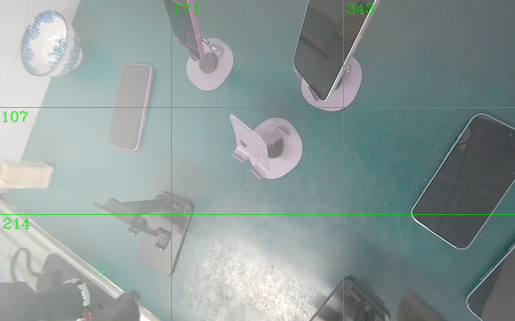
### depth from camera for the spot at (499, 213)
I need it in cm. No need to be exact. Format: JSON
{"value_cm": 31}

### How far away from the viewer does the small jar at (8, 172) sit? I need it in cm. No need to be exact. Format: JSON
{"value_cm": 47}

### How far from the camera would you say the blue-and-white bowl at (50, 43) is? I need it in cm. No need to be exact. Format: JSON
{"value_cm": 54}

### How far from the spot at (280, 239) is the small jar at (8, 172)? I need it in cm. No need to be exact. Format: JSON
{"value_cm": 48}

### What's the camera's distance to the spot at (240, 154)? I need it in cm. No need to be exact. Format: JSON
{"value_cm": 37}

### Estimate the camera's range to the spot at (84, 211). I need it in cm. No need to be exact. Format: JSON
{"value_cm": 51}

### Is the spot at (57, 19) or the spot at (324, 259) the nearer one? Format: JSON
{"value": "spot at (324, 259)"}

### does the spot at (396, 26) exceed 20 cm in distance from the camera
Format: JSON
{"value": true}

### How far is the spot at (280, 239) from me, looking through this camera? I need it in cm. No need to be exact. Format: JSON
{"value_cm": 39}

